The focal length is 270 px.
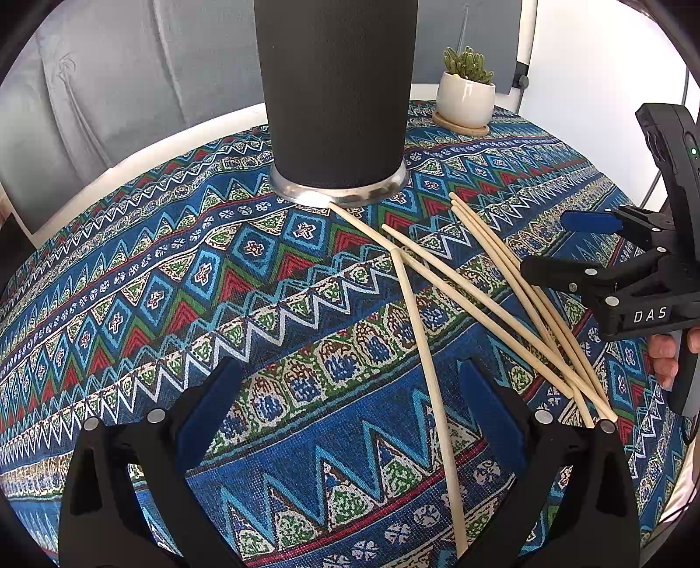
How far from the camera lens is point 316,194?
0.183m

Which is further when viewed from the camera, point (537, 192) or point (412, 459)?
point (537, 192)

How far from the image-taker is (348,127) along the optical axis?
145 millimetres

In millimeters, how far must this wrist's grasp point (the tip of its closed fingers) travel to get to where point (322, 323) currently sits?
20

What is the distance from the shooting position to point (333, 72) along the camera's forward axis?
11.4 cm

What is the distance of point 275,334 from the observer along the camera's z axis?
0.127 meters

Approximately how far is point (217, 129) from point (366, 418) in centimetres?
44.3

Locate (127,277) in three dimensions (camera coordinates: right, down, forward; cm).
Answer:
(-16.2, -0.6, 14.9)

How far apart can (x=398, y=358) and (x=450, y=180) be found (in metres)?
0.165

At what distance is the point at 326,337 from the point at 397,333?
34 mm

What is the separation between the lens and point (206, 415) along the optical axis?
75 mm

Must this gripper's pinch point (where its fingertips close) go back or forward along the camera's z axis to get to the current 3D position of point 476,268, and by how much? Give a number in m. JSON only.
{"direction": "forward", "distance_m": 0.022}

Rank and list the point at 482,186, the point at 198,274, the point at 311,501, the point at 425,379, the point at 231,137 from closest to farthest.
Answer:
1. the point at 311,501
2. the point at 425,379
3. the point at 198,274
4. the point at 482,186
5. the point at 231,137

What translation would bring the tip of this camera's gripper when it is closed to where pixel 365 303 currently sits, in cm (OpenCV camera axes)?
(0.8, -2.6, 0.7)

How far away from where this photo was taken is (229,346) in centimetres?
12.2

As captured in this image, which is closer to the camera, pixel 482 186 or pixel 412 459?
pixel 412 459

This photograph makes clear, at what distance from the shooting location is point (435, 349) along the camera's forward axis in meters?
0.122

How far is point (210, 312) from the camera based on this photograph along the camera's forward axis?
133 mm

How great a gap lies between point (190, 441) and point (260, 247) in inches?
4.83

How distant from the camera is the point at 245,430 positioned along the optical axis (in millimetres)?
99

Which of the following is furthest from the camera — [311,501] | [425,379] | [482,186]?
[482,186]

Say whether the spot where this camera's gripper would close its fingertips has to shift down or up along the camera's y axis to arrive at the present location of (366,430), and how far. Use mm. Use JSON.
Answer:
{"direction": "down", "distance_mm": 26}

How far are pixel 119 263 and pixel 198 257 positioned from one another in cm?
8.4

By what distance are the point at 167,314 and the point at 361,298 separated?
114 mm

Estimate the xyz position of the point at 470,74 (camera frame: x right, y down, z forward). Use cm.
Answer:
(15.4, -26.6, 23.6)

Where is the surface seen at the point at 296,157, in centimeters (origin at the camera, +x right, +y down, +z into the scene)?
(-3.6, -8.7, 16.7)

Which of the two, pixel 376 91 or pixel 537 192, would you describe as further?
pixel 537 192
